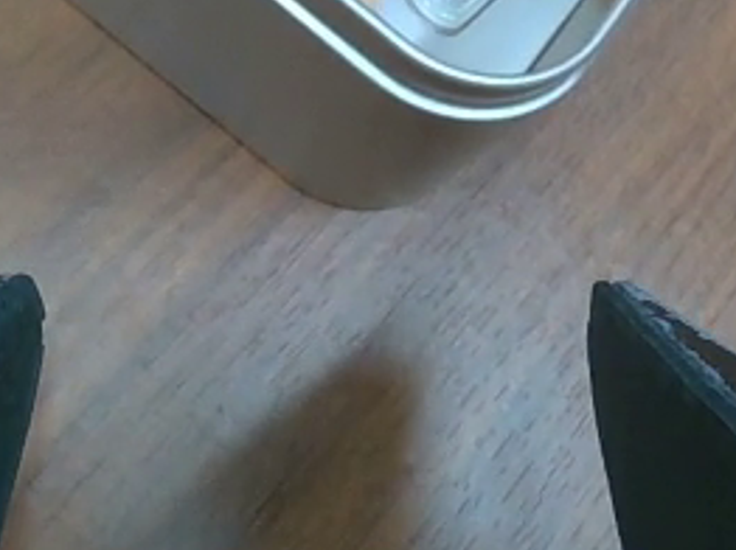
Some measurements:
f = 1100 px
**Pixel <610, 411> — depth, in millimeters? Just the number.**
140

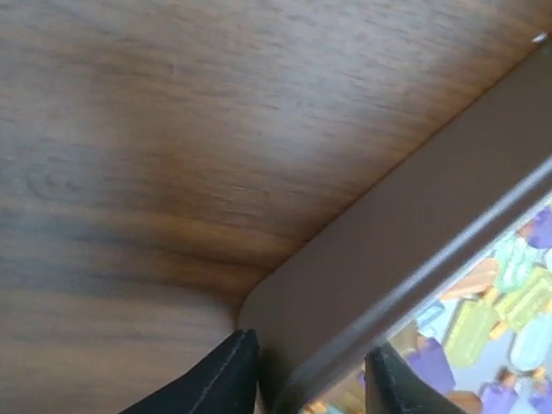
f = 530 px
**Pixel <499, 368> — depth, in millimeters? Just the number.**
199

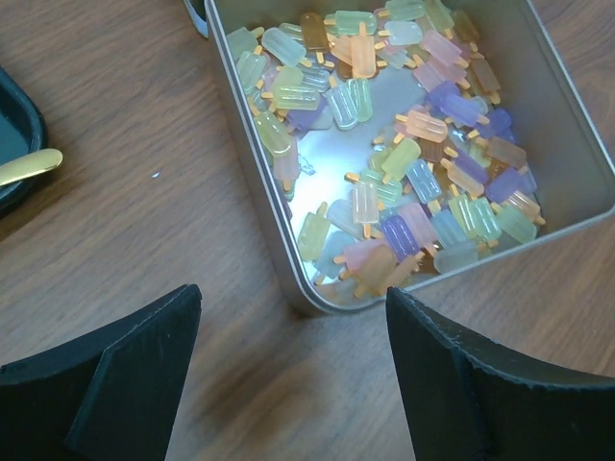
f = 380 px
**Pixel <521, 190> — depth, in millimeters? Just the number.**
247

